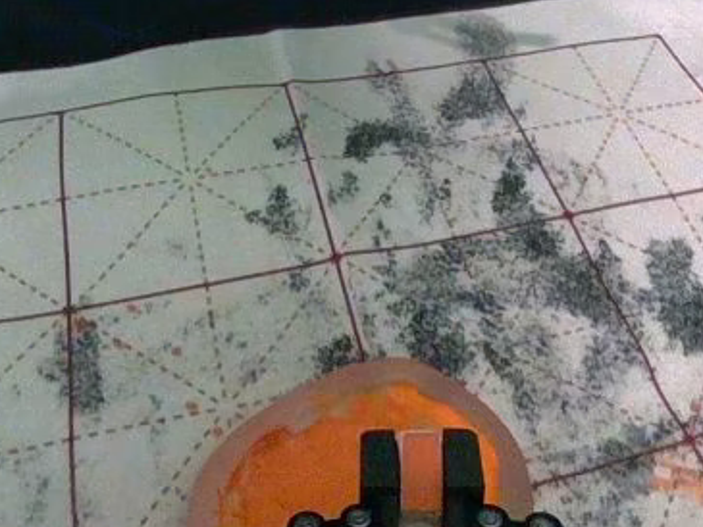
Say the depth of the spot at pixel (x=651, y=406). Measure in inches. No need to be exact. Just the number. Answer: 10
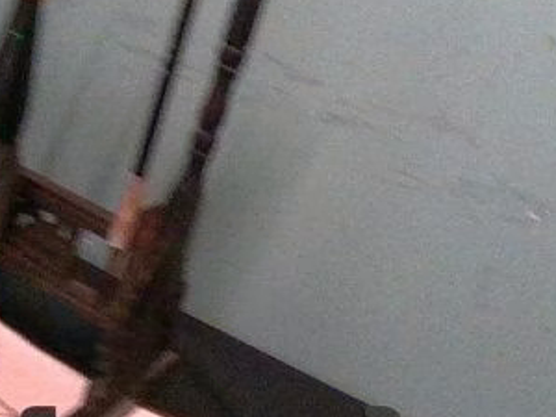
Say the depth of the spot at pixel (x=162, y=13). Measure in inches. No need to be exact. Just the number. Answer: 18
